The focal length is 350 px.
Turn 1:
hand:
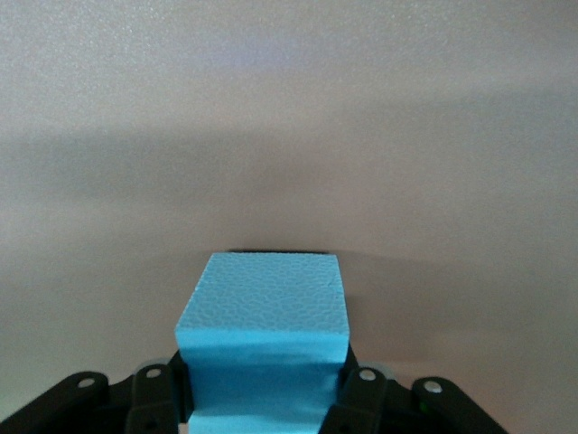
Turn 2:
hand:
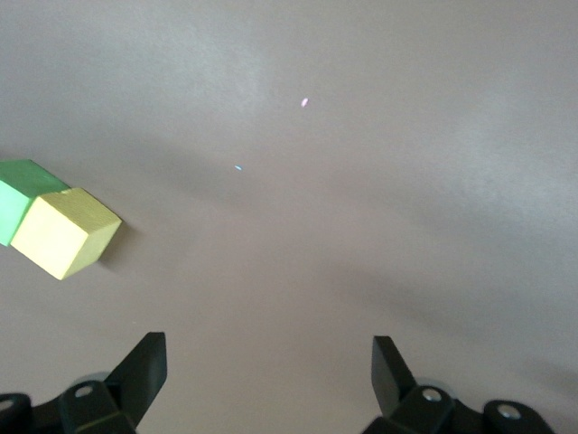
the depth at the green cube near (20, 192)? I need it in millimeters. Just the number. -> 328
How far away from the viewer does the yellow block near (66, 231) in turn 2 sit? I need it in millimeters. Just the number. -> 332
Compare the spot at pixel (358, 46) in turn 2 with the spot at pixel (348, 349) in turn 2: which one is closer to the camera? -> spot at pixel (358, 46) in turn 2
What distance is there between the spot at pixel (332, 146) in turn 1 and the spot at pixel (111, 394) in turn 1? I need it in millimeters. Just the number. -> 122
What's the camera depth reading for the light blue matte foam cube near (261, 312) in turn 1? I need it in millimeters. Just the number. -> 121
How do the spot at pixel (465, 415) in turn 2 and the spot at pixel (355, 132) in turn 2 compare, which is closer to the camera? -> spot at pixel (465, 415) in turn 2
